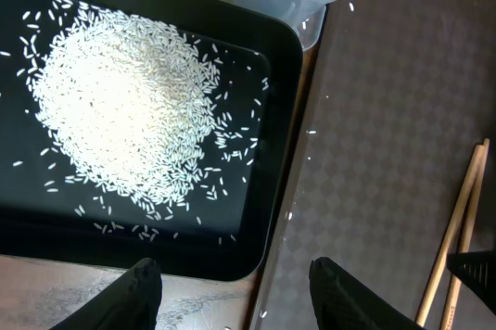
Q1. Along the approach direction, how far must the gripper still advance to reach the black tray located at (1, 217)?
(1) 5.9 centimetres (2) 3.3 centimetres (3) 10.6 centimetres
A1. 3

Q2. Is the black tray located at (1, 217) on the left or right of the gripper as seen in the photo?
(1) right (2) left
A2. 2

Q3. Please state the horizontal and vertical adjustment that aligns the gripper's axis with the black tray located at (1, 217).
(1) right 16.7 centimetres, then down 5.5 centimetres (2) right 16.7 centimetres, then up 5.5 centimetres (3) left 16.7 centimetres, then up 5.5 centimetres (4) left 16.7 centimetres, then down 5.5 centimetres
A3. 4

